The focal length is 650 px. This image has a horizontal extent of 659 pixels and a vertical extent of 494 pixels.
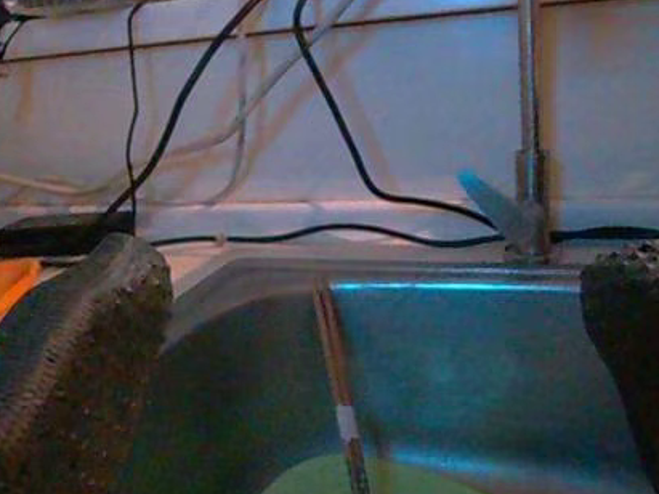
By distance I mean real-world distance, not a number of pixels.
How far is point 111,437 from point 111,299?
0.055 feet

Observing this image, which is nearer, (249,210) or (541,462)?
(541,462)

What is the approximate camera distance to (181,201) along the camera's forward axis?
0.682 metres

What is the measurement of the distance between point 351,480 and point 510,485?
133 millimetres

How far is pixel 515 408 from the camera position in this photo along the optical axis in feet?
1.708

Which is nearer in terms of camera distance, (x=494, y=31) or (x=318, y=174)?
(x=494, y=31)

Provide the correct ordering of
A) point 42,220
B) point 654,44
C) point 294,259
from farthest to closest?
1. point 42,220
2. point 294,259
3. point 654,44

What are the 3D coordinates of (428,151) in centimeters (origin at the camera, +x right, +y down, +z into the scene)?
(8.7, -8.4, 56.2)

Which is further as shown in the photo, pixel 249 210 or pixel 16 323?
pixel 249 210

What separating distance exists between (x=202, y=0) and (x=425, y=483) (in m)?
0.463

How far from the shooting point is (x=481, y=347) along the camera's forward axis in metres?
0.519

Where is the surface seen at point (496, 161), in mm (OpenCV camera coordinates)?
(142, -73, 545)

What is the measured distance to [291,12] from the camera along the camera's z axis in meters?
0.561

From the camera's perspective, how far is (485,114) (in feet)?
1.752

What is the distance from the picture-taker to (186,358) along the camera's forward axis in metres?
0.477

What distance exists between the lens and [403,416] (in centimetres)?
54.8

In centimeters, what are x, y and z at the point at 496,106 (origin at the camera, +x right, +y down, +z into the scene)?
(13.9, -11.7, 52.9)

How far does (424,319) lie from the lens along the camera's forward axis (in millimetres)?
529

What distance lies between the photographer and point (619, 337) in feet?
0.309

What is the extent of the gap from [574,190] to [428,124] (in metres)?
0.138

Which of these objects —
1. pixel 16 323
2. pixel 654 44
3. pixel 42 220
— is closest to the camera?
pixel 16 323

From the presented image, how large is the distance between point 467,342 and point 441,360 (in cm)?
2.7

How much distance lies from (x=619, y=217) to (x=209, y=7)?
409mm
